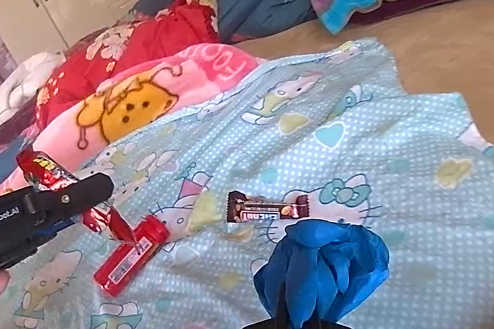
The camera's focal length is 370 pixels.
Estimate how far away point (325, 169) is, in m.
0.34
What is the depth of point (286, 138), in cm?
40.1
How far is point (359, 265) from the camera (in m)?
0.13
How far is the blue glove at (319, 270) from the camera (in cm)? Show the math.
Actual span ~ 3.7 cm
Edges: (285, 236), (356, 306)
Span in the image = sqrt((356 - 285)**2 + (306 - 236)**2) = 100 px
Depth = focal length * actual span / span in the image = 370 * 3.7 / 100 = 13.7 cm
